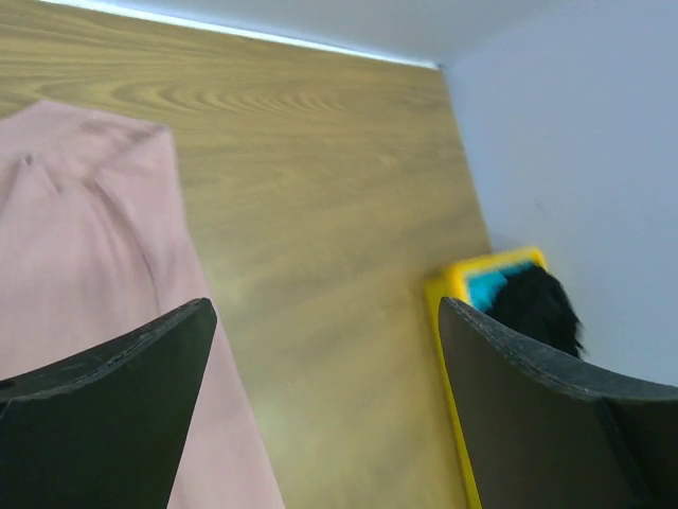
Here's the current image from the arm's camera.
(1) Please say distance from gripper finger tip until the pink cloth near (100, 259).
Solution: About 22.0 cm straight-line.
